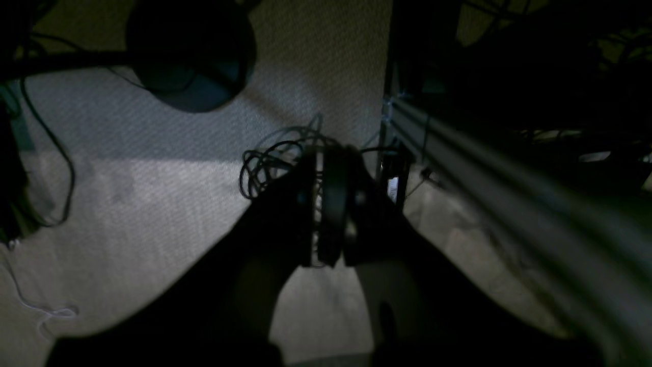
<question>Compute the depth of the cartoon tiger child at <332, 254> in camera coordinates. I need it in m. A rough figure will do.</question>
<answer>I can't spot any cartoon tiger child.</answer>
<question>If I'm looking through this camera, how far away is the floor at <153, 204> (m)? A rough figure will do.</question>
<answer>0.31m</answer>
<question>distance camera the spot at <54, 104>
I need it in m. A rough figure will do.</question>
<answer>0.26m</answer>
